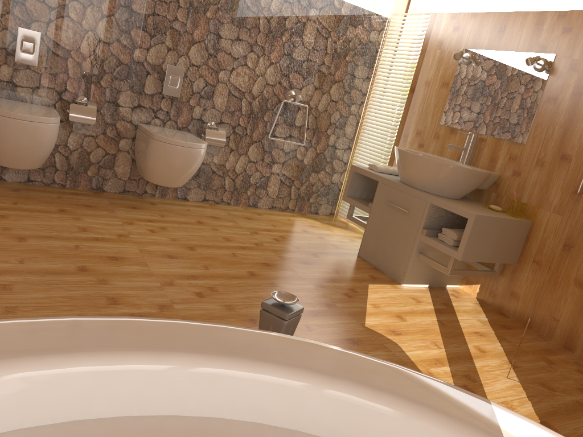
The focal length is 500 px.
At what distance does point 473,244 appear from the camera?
2.72 metres

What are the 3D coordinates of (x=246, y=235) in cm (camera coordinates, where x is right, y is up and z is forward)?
(-29, -11, 328)

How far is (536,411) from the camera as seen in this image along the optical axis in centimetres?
195

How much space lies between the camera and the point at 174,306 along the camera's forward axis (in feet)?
6.79

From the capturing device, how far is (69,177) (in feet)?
10.9

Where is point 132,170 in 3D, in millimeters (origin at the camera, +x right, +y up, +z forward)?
(-1098, 329, 3495)

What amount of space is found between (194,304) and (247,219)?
1.60 metres

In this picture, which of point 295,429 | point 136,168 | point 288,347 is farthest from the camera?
point 136,168

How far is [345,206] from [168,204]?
5.20ft

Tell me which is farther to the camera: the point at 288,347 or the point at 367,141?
the point at 367,141

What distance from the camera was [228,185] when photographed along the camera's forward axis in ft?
12.7

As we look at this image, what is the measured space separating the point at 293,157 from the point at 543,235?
6.43ft

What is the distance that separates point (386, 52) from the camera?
13.6 ft

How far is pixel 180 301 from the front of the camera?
212 cm

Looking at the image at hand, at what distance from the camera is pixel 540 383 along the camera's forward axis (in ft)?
6.87

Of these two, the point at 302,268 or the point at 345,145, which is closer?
the point at 302,268

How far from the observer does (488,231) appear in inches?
108

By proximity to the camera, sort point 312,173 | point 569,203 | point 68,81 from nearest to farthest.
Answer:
1. point 569,203
2. point 68,81
3. point 312,173

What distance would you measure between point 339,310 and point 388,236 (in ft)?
2.97

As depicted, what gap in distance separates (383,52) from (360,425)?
13.4 ft

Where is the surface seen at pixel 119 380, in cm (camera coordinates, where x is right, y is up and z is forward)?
(-14, -14, 42)

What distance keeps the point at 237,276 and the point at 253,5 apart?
2033 mm
